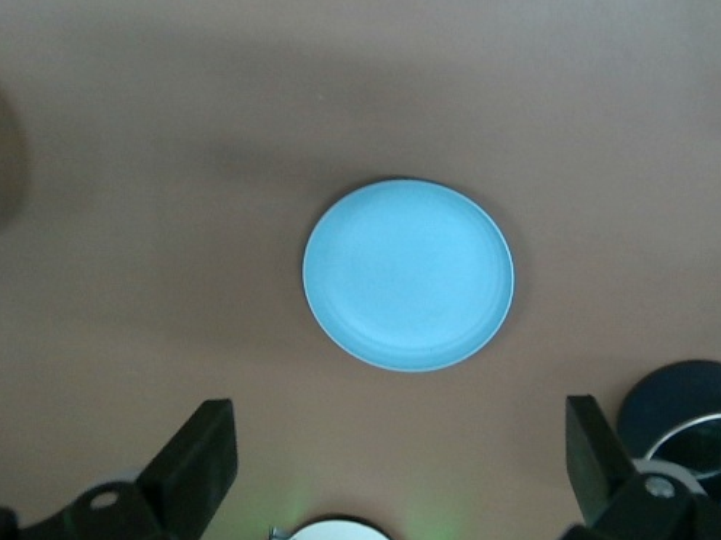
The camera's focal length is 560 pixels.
fingertips to the blue plate at (x=406, y=273) under 20 centimeters? Yes or no?
no
